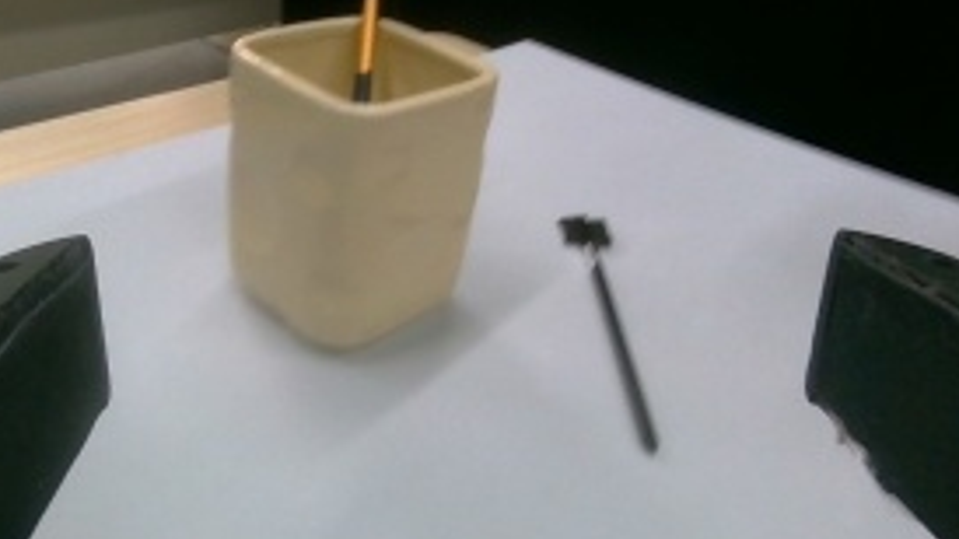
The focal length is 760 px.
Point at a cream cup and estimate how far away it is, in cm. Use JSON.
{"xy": [362, 201], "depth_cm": 26.2}
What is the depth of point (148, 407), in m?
0.270
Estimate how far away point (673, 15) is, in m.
0.986
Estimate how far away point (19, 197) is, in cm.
37.5
